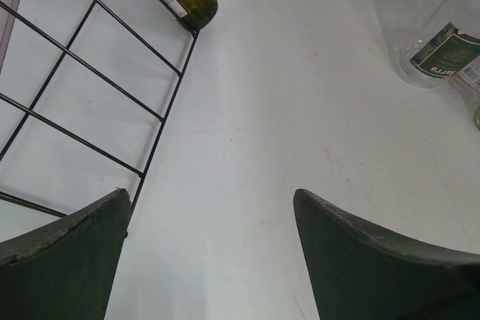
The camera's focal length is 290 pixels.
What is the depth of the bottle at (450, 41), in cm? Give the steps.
True size ≈ 9.0 cm
Opposite edges: (428, 17), (469, 62)
Size in the image = √((469 - 428)² + (62 - 17)²) = 61 px
Depth = focal length · true size / size in the image = 290 · 9.0 / 61 = 42.8 cm
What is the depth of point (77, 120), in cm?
42.3
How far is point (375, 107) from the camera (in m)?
0.470
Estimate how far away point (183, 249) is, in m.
0.365
